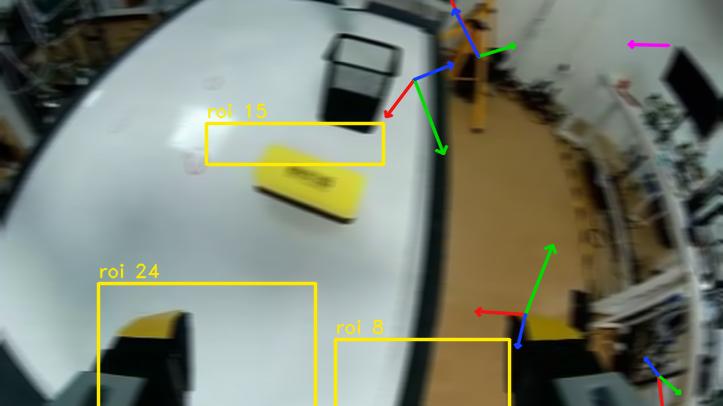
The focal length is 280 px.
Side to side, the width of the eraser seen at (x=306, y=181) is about 0.05m.
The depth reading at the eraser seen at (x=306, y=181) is 0.28m.
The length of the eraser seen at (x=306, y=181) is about 0.11m.
